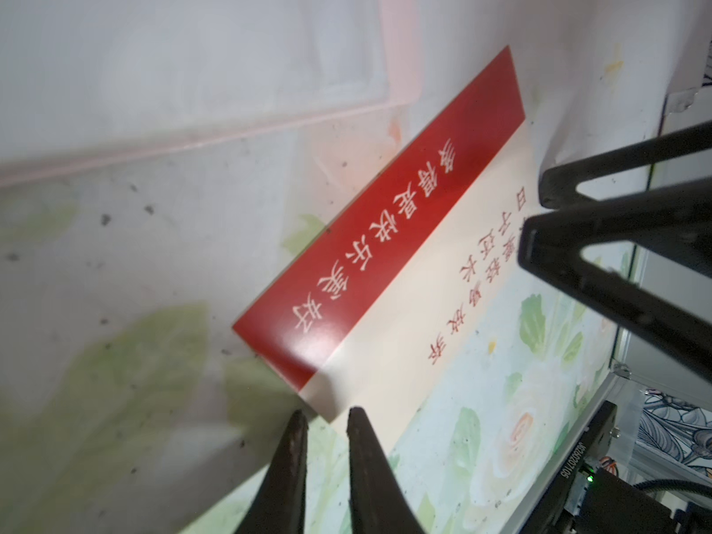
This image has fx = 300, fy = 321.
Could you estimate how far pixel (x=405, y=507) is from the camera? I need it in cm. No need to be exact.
It's roughly 6 cm from the lens.
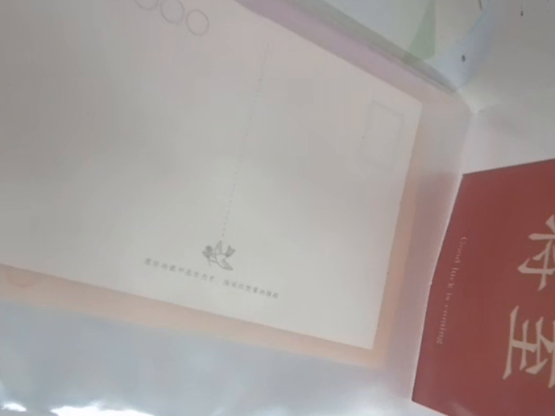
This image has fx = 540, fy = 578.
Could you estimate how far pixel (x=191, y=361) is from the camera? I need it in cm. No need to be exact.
It's roughly 17 cm from the lens.
